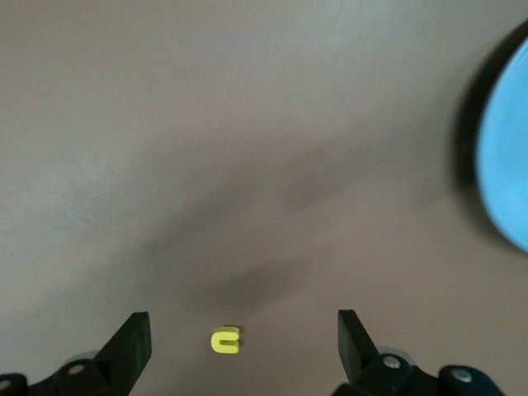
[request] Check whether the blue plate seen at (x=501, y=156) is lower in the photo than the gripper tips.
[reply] No.
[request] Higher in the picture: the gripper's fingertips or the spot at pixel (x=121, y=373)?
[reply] In the picture, the gripper's fingertips appear higher than the spot at pixel (x=121, y=373).
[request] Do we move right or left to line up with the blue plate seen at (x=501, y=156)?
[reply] To center on the blue plate seen at (x=501, y=156), the arm must translate right.
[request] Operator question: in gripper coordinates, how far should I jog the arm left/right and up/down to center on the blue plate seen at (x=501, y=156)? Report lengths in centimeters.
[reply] The alignment correction needed for the blue plate seen at (x=501, y=156) in the gripper's own frame is 18.5 centimeters to the right and 8.3 centimeters up.
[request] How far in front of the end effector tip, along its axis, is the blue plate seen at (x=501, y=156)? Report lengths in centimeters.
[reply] Ignoring sideways offset, the blue plate seen at (x=501, y=156) is ahead of the fingertips along the tool axis by 7.8 centimeters.
